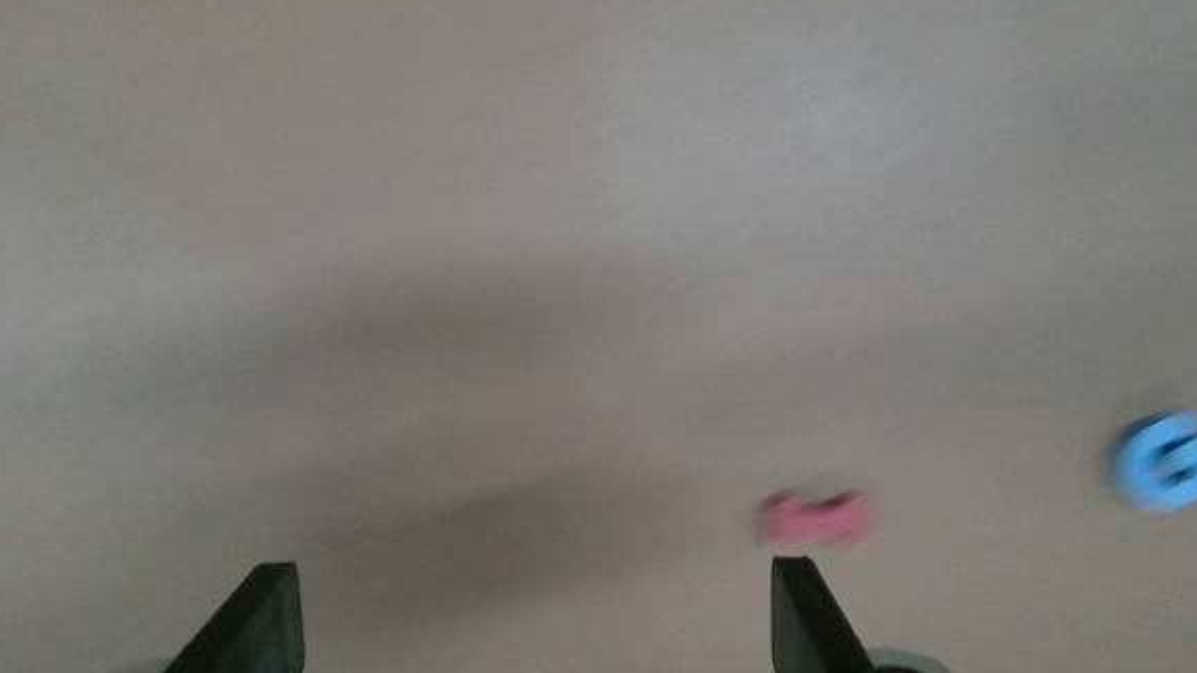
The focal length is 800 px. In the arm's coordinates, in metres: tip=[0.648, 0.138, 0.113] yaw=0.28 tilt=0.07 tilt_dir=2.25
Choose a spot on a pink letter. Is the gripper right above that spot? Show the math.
Pink letter: pixel (821, 514)
Going straight down, the gripper lands at: (566, 430)
Gap right in the picture ≈ 0.089 m
Gap up in the picture ≈ -0.030 m
Picture right, in the arm's axes = (cos(yaw), sin(yaw)) = (cos(0.28), sin(0.28)) = (0.961, 0.276)
Picture up, in the arm's axes = (-sin(yaw), cos(yaw)) = (-0.276, 0.961)
Move = gap right × picture right + gap up × picture up = 0.089 × (0.961, 0.276) + (-0.030) × (-0.276, 0.961) = (0.094, -0.004) m
Target = tip + move = (0.648, 0.138) + (0.094, -0.004) = (0.742, 0.134) m
Distance to move = √(0.094² + (-0.004)²) = 0.094 m
Lined up (within 0.02 m)? 0.094 ≥ 0.02, so no
